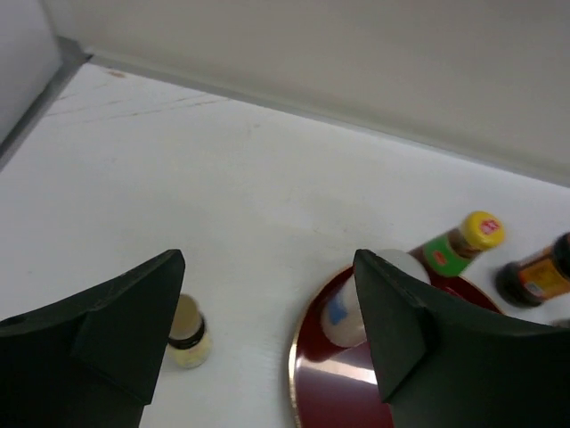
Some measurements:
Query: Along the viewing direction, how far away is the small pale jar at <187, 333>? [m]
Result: 0.261
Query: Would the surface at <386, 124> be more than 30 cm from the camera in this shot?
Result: Yes.
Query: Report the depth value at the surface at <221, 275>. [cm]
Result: 42.6
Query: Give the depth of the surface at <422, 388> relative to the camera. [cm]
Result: 7.9
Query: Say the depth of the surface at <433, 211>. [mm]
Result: 532
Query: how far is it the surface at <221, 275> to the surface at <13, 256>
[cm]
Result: 23.9
